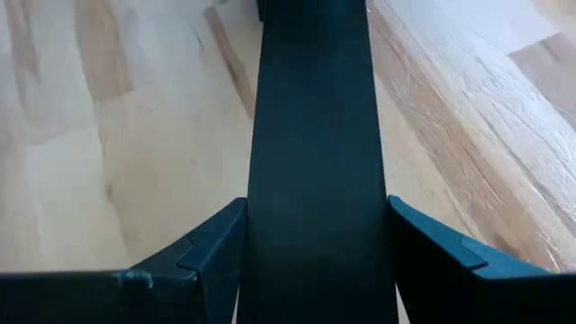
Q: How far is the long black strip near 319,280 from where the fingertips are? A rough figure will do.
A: 3 cm away.
